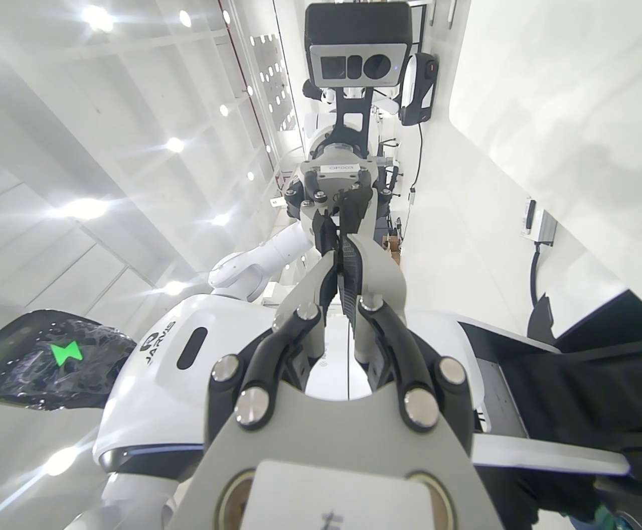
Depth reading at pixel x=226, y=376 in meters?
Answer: 0.07
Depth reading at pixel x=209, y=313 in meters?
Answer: 0.42
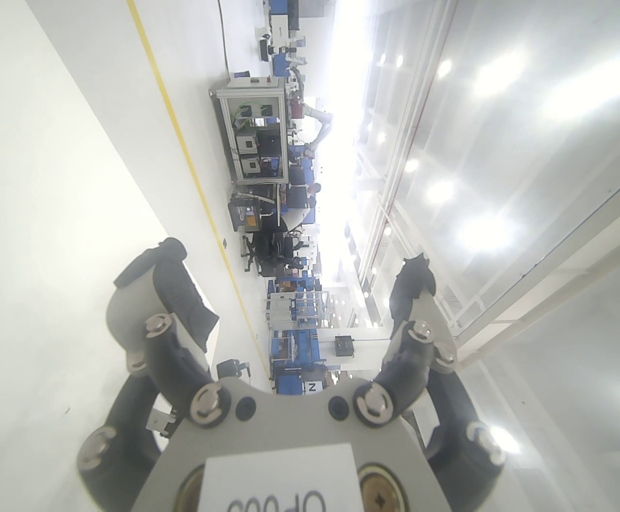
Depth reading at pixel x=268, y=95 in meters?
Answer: 2.68
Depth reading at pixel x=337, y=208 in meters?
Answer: 6.71
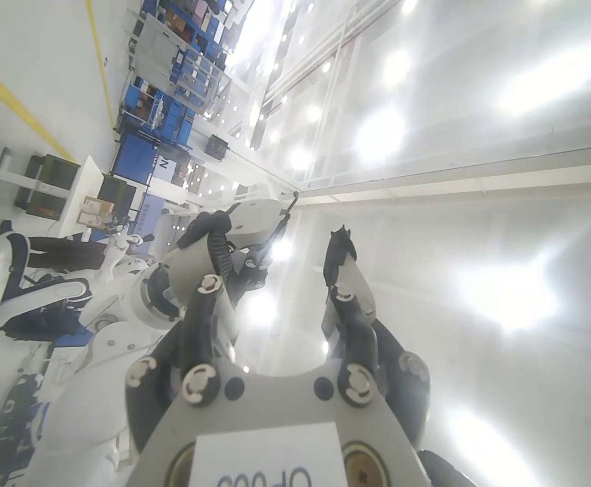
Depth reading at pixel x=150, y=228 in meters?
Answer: 5.71
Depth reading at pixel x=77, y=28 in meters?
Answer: 2.06
